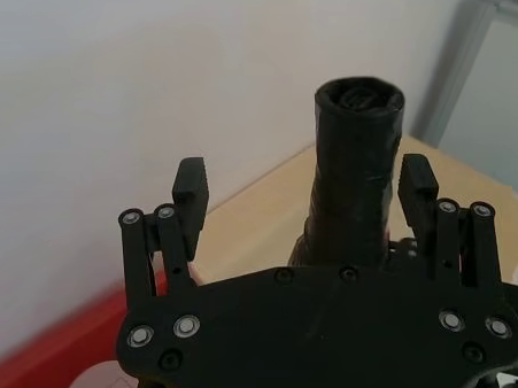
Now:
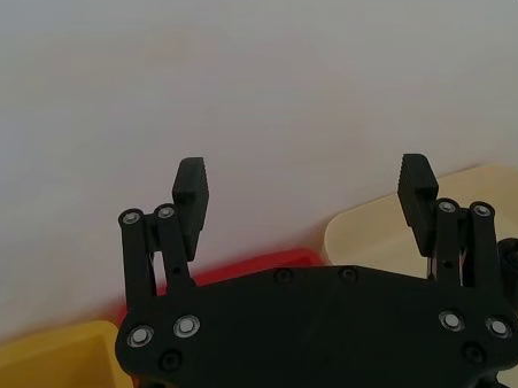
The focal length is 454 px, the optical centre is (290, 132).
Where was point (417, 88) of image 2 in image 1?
[246, 64]
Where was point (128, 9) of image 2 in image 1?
out of view
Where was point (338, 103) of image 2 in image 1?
[151, 98]
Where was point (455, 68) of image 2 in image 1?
[284, 35]
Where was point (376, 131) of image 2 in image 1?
[210, 118]
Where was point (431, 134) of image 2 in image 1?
[275, 108]
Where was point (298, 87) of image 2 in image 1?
[89, 90]
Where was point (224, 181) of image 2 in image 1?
[19, 221]
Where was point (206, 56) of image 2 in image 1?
out of view
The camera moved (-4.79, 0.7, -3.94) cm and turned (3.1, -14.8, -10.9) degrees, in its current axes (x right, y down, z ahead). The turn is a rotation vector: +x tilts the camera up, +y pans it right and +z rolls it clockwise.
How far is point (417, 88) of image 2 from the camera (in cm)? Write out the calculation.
Same point in image 1: (246, 64)
Lens distortion: small
With the camera's turn undone = (246, 64) rotated by (-3.1, 14.8, 10.9) degrees = (375, 92)
Parallax in x = 375 - 417 = -42 px
Pixels from centre = 375 - 290 = 85 px
Depth = (focal length * move right - pixels from centre * move ahead) / parallax = (454 * (-4.79) - 85 * (-3.94)) / (-42) = (-2174.66 - (-334.9)) / (-42) = -1839.76 / (-42) = 43.8 cm
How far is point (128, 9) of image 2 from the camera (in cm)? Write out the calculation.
Same point in image 1: out of view, so can't triangulate
Estimated depth ≈ 22.8 cm
